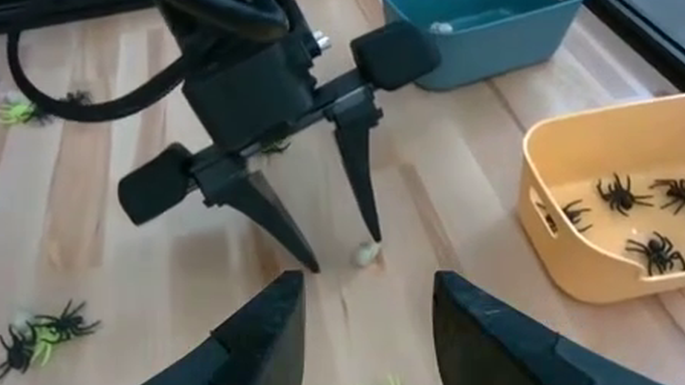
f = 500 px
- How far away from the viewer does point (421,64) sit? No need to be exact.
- around 26 centimeters
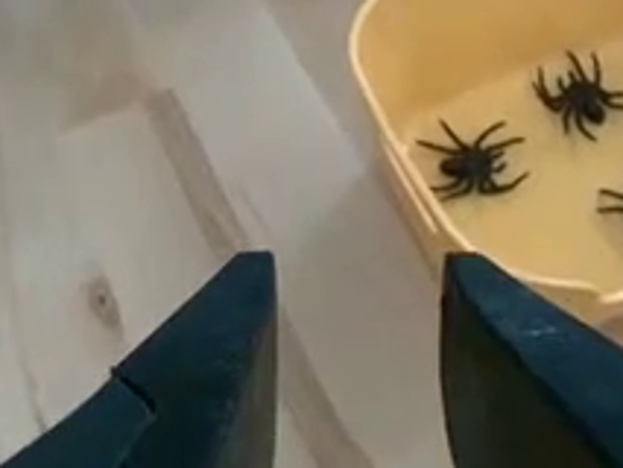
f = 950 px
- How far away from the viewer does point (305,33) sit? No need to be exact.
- around 33 centimeters
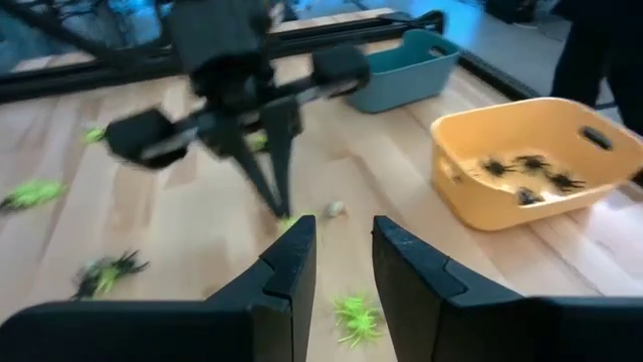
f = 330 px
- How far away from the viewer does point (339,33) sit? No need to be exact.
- around 59 centimeters
